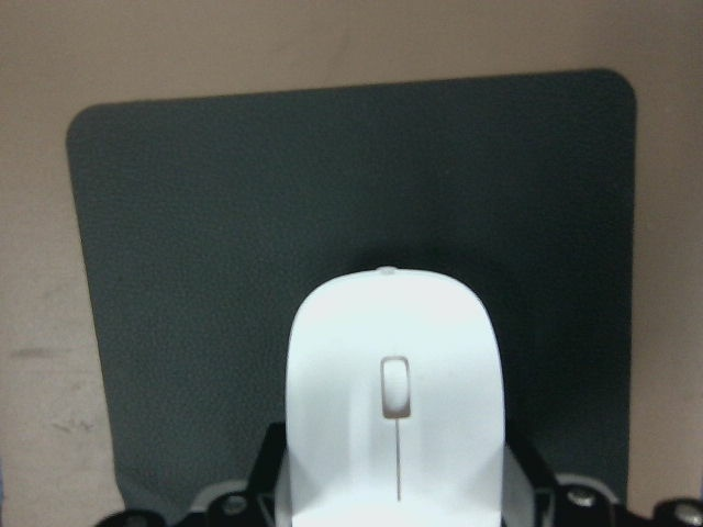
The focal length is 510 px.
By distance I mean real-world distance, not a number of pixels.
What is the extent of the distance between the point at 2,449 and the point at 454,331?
15.0 centimetres

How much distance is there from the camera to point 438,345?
0.138 m

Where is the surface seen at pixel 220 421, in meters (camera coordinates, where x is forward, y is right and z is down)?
(0.162, -0.042, 0.050)

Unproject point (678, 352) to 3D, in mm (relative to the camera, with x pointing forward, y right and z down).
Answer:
(159, 102, 28)

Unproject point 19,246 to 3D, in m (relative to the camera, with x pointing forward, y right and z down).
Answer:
(0.155, -0.102, -0.005)

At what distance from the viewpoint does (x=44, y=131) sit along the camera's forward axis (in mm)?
149

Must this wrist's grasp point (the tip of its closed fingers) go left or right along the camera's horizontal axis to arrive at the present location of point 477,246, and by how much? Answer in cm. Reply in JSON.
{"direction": "right", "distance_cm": 2.5}

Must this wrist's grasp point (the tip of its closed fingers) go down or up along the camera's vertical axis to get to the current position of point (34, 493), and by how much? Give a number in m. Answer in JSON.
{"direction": "down", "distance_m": 0.019}

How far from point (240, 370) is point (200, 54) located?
0.095 metres

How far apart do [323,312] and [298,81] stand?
6.6 cm

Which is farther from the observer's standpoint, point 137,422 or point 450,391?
point 137,422

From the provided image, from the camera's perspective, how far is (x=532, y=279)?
0.508ft

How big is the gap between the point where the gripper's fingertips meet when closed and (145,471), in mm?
80

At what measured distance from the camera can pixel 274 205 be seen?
5.98 inches

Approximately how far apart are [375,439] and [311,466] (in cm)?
1.9

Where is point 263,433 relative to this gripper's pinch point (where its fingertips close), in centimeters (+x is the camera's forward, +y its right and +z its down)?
(0.3, -4.1, -0.4)

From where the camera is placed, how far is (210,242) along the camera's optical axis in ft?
0.505

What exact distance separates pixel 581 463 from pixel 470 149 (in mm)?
106

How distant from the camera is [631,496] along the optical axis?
16.7cm

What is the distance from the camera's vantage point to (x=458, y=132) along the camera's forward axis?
0.148 m

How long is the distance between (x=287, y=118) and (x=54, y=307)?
0.305ft

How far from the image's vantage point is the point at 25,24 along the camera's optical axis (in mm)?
144

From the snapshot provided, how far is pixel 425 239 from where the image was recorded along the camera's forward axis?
0.153m
